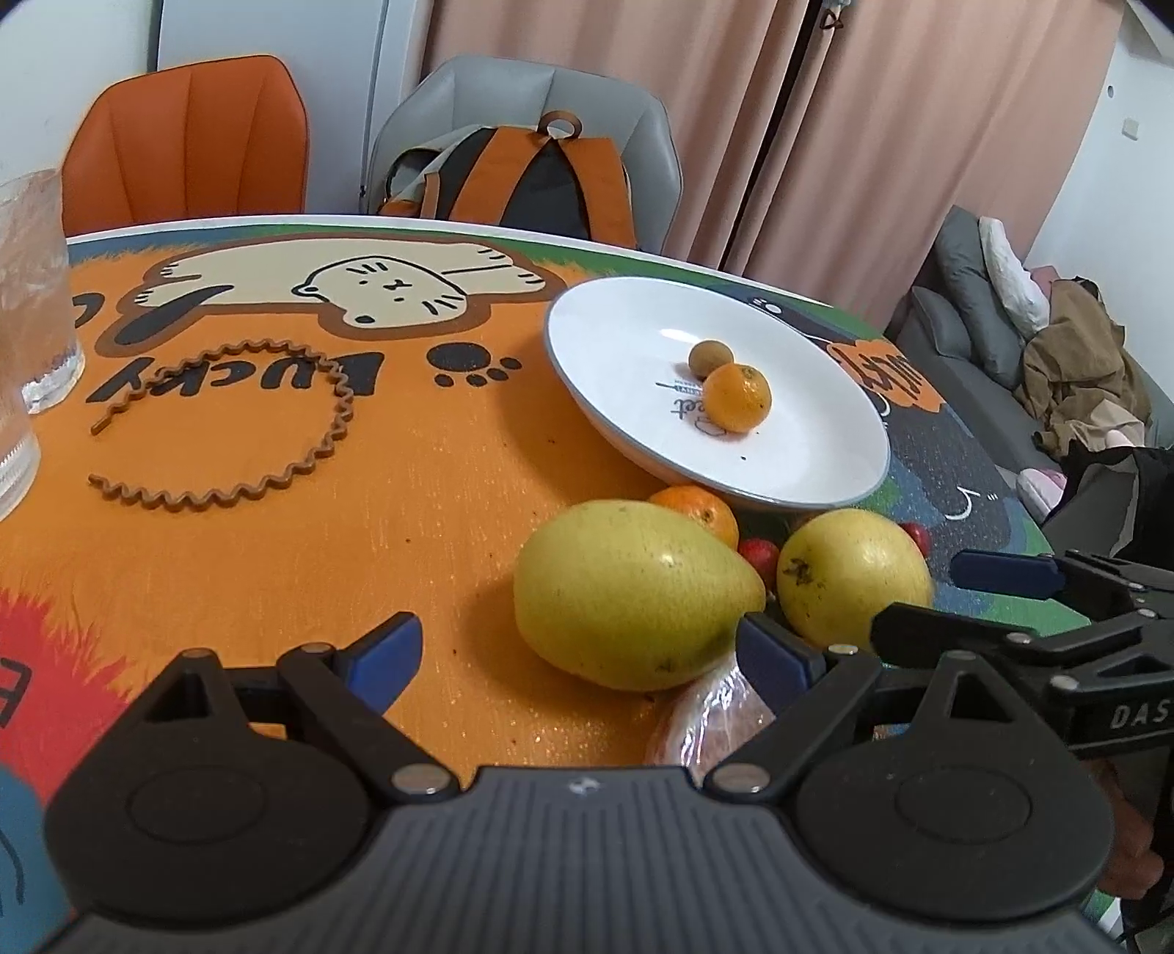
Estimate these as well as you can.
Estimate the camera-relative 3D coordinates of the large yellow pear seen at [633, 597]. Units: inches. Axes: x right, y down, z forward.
(0.6, 1.2, 6.0)
